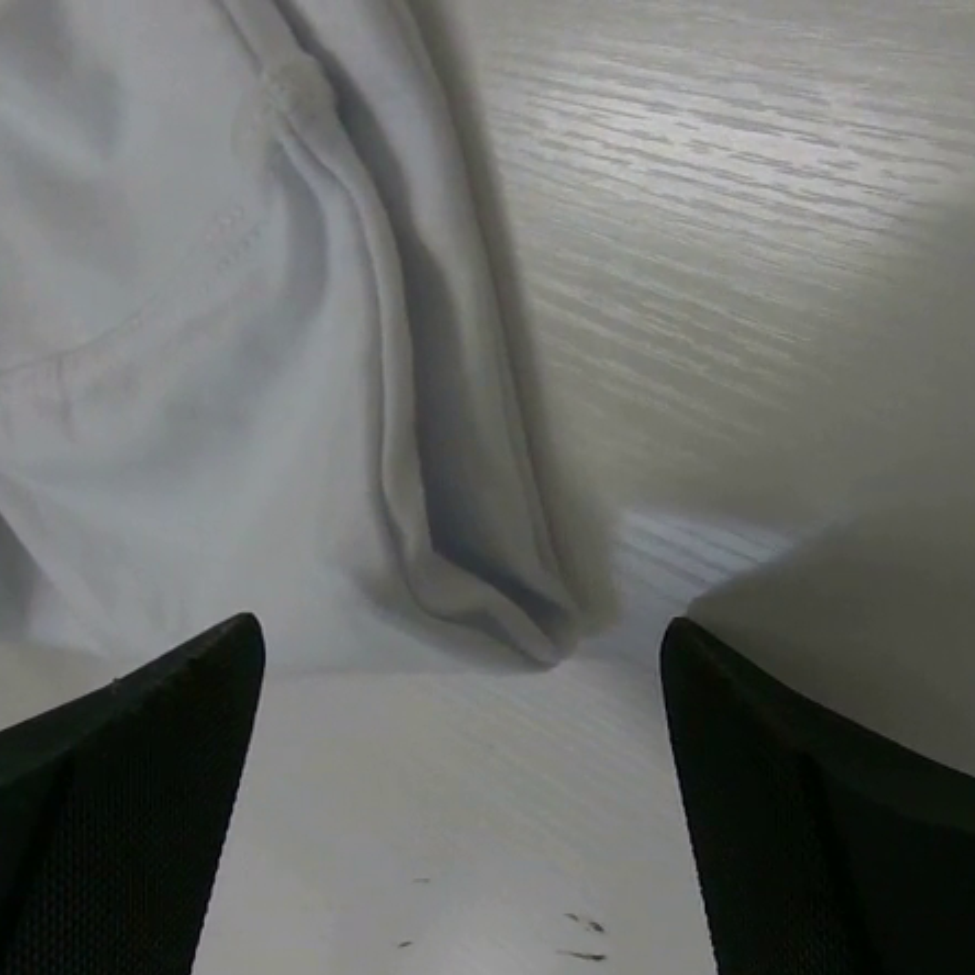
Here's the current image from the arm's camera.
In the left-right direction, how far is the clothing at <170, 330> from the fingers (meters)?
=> 0.069 m left, approximately.
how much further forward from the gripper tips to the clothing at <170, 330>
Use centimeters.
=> The clothing at <170, 330> is 7.7 cm ahead.
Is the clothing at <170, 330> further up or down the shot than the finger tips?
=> The clothing at <170, 330> is further up in the shot.
